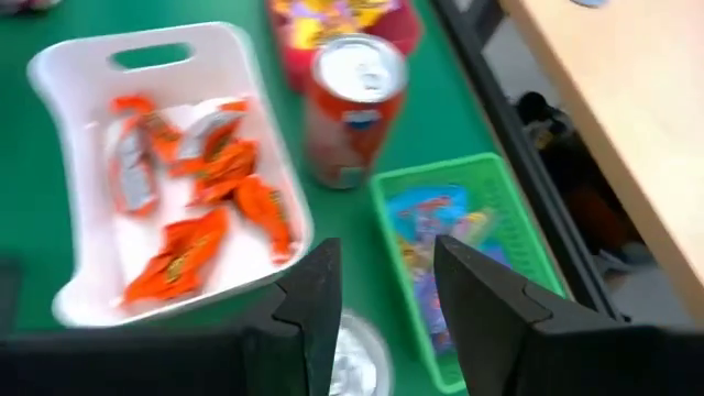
Euclidean the surface at column 653, row 282–the green tray located at column 517, row 221: 107 cm
depth of the silver can located at column 358, row 358: 16 cm
distance camera to the white tray located at column 66, row 77: 25 cm
